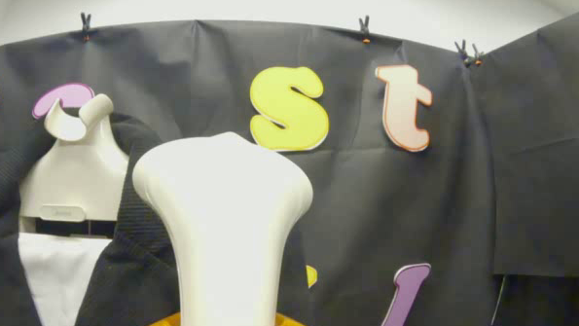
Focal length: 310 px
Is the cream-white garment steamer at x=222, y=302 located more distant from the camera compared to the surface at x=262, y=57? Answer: No
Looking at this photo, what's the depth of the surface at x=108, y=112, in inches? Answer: 10.1
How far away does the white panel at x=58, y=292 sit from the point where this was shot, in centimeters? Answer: 18.0
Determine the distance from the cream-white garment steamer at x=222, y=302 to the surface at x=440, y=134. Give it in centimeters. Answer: 86.2
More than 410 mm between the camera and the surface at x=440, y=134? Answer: Yes
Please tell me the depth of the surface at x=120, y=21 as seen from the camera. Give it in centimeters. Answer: 79.2
